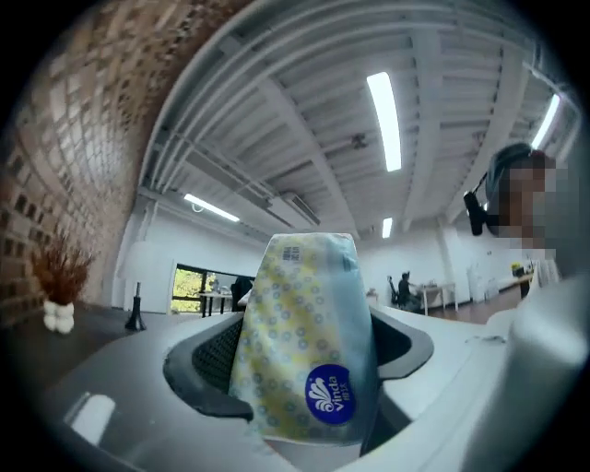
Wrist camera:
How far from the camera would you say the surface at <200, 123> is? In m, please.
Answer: I'd estimate 1.214 m.
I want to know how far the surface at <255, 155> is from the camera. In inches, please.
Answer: Looks like 78.8 in.
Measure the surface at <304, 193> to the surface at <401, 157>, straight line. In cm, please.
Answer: 190.3 cm or so.
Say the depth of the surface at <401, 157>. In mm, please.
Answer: I'd say 1311 mm.
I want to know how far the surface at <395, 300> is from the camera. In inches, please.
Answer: Around 128.4 in.
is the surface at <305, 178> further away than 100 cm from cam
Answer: yes
